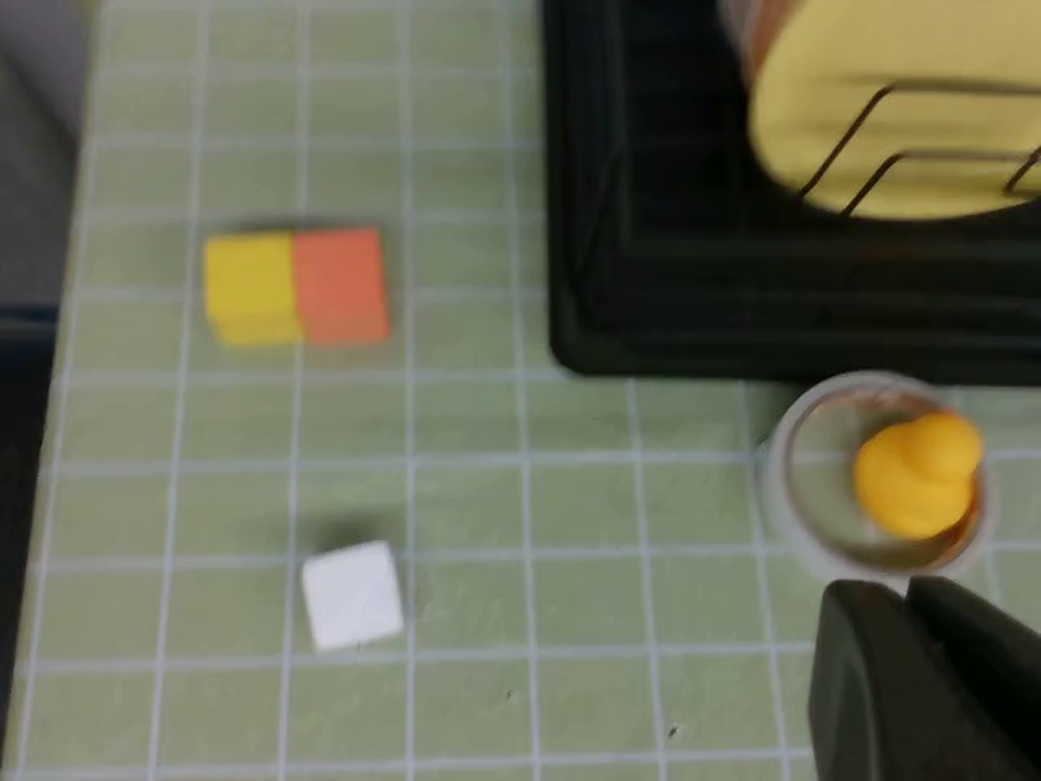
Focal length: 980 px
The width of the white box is 0.035 m.
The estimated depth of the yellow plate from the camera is 0.381 m.
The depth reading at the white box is 0.375 m.
